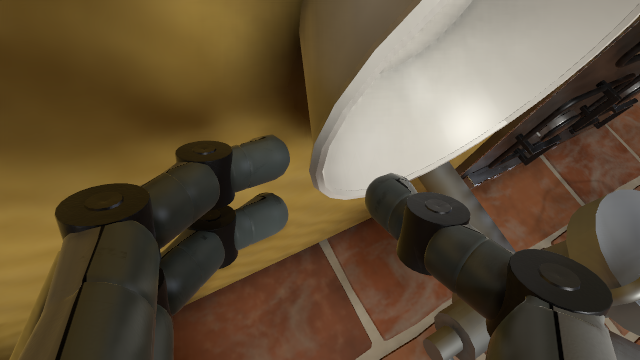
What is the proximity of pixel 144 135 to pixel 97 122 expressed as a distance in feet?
0.076

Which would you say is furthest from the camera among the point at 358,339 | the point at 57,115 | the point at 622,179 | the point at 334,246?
the point at 622,179

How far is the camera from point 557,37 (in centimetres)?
19.1

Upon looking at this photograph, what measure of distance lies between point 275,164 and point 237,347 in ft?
1.619

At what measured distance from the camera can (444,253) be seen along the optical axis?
0.092 m

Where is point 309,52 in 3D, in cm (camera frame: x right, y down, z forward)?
(-0.4, -5.0, 13.7)

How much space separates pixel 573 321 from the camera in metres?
0.065

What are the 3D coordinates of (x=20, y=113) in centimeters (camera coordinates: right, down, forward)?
(-11.0, -2.5, 12.9)

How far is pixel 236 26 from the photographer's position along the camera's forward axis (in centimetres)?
14.3

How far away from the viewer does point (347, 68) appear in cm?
10.5

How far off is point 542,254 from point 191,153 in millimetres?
95

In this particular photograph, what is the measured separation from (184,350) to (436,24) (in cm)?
52.3

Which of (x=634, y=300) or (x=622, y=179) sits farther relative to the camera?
(x=622, y=179)

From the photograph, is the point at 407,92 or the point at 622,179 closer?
the point at 407,92

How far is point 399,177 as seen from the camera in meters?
0.121

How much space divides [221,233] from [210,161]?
0.98 inches

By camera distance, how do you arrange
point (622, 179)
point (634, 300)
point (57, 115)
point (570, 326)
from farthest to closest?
point (622, 179)
point (634, 300)
point (57, 115)
point (570, 326)

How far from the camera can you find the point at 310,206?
40.8 centimetres

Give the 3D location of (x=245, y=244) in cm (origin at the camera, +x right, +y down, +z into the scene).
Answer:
(-2.5, 2.2, 11.9)

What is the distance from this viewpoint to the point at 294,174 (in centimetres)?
30.4

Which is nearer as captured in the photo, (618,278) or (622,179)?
(618,278)

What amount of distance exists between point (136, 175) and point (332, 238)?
18.52 inches

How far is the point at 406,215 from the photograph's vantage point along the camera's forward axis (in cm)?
10.3
